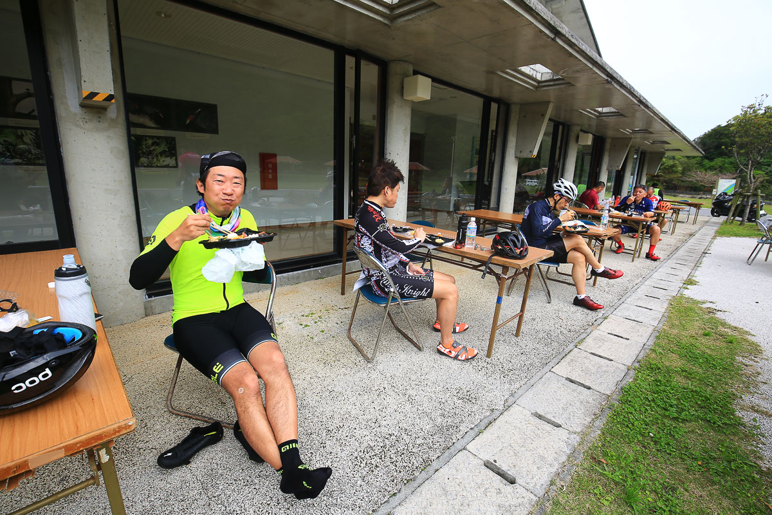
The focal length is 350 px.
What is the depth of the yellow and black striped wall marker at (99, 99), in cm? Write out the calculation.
Edge pixels: (81, 98), (114, 101)
Physical span parallel to the image plane ≈ 24.2 cm
Span in pixels = √((114 - 81)² + (101 - 98)²) = 33 px
Depth = focal length × physical span / span in pixels = 350 × 24.2 / 33 = 256.7 cm
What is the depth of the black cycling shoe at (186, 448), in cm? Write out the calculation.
Edge pixels: (160, 467), (220, 423)
Physical span parallel to the image plane ≈ 37.9 cm
Span in pixels = √((220 - 160)² + (467 - 423)²) = 74 px
Depth = focal length × physical span / span in pixels = 350 × 37.9 / 74 = 179.3 cm
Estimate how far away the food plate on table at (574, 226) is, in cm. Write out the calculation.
Edge pixels: (562, 227), (588, 227)
Physical span parallel to the image plane ≈ 28.5 cm
Span in pixels = 588 - 562 = 26 px
Depth = focal length × physical span / span in pixels = 350 × 28.5 / 26 = 383.7 cm
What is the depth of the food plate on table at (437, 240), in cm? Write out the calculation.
Edge pixels: (425, 236), (453, 243)
Physical span parallel to the image plane ≈ 25.4 cm
Span in pixels = √((453 - 425)² + (243 - 236)²) = 29 px
Depth = focal length × physical span / span in pixels = 350 × 25.4 / 29 = 306.6 cm
